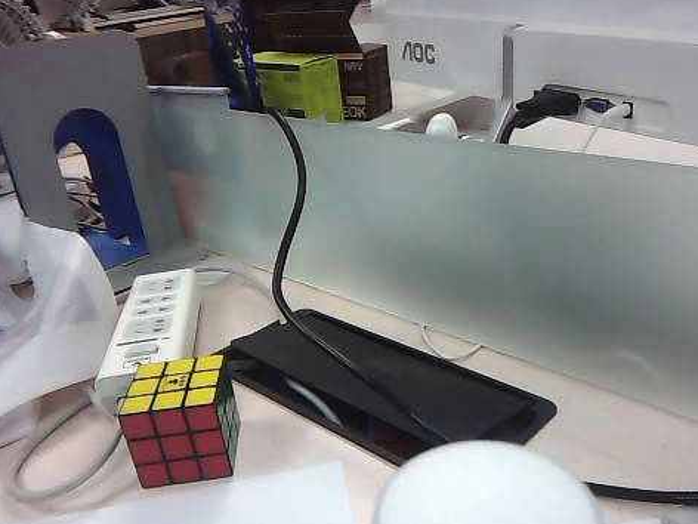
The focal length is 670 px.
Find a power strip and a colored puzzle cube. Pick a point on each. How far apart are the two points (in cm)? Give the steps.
Power strip: at (156, 329), depth ≈ 52.2 cm
Colored puzzle cube: at (178, 416), depth ≈ 40.4 cm
Gap across the image ≈ 7.3 cm
Depth gap = 52.2 − 40.4 = 11.8 cm
Total distance = √(gap across the image² + depth gap²) = √(7.3² + 11.8²) = 13.9 cm
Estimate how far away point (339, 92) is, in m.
0.90
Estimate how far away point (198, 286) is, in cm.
63.0
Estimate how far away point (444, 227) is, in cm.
51.8
